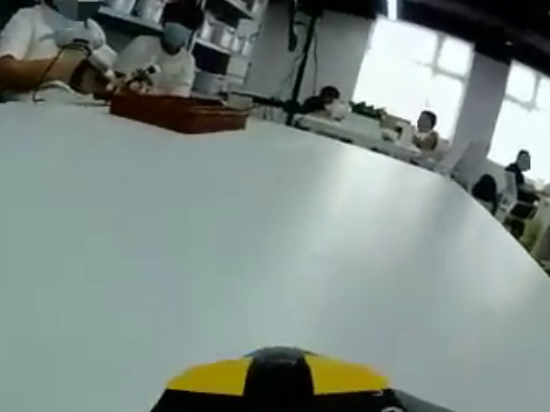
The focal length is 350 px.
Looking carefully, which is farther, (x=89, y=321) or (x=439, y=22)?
(x=439, y=22)

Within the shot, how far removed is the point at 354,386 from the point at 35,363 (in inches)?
5.22

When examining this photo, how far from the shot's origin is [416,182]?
891mm

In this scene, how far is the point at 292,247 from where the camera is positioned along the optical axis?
0.307 meters

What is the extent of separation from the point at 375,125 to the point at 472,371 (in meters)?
3.013

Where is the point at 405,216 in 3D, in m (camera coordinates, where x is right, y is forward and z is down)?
(0.203, 0.515, 0.017)

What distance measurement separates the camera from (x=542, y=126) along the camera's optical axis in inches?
169.49

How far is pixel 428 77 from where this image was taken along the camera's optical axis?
4.730 metres

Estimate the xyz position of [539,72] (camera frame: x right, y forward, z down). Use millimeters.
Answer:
(4340, 4136, -2186)

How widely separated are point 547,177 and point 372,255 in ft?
19.787

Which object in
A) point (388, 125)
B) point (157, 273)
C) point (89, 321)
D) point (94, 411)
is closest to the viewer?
point (94, 411)

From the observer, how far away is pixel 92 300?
169 mm

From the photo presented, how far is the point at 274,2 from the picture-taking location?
478.8 cm

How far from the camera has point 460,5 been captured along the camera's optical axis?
365.1 cm

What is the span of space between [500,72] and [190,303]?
5.951 metres

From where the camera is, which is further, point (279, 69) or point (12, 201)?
point (279, 69)

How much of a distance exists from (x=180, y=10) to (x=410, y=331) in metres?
1.963

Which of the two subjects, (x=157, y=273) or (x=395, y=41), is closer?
(x=157, y=273)

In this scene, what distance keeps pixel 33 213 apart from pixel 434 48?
569.1 centimetres

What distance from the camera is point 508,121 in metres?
4.471

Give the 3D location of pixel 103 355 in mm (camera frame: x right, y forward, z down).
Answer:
(-79, 135, 69)

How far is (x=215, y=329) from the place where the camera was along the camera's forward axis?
0.586 ft

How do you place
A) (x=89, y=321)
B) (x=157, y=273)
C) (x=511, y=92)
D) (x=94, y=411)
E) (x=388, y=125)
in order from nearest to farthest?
1. (x=94, y=411)
2. (x=89, y=321)
3. (x=157, y=273)
4. (x=388, y=125)
5. (x=511, y=92)
